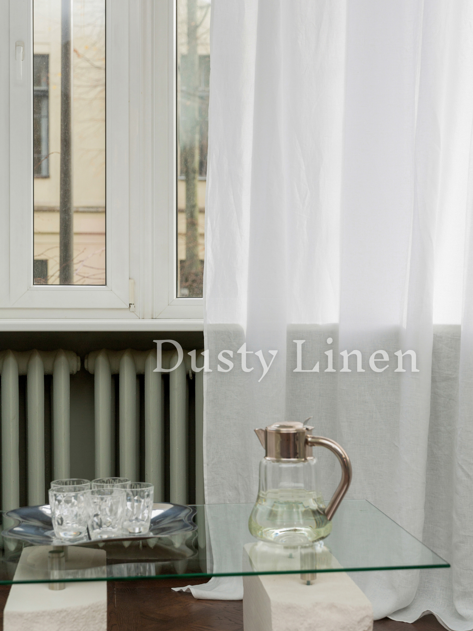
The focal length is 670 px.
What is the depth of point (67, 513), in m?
1.201
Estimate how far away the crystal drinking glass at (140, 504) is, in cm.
124.5
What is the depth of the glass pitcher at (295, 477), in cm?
116.3
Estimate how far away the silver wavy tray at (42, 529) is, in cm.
127.8
